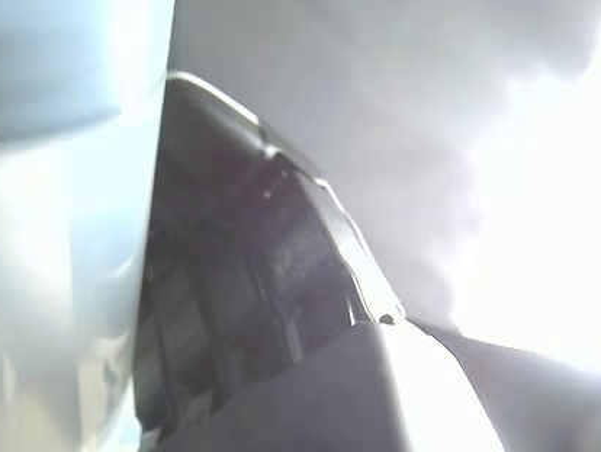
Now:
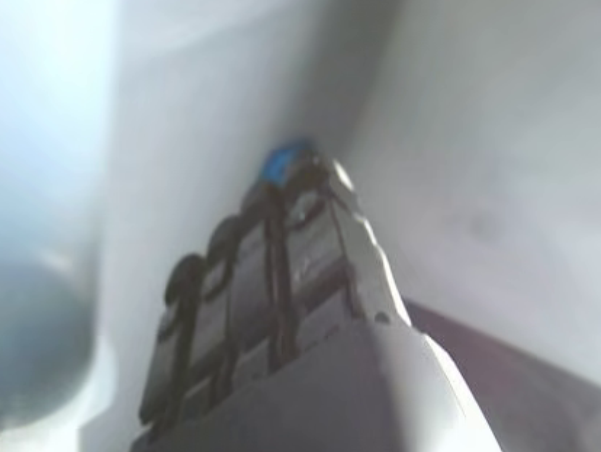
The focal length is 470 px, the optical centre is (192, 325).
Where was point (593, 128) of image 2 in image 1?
[344, 99]
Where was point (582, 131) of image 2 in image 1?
[338, 103]
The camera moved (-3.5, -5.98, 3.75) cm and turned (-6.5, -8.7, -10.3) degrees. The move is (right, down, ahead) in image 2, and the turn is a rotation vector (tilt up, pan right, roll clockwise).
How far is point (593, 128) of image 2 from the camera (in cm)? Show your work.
In image 1: (344, 99)
Lens distortion: too large to triangulate
Depth ≈ 24.9 cm
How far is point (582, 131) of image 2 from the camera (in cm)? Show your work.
In image 1: (338, 103)
Lens distortion: too large to triangulate
Depth ≈ 25.3 cm
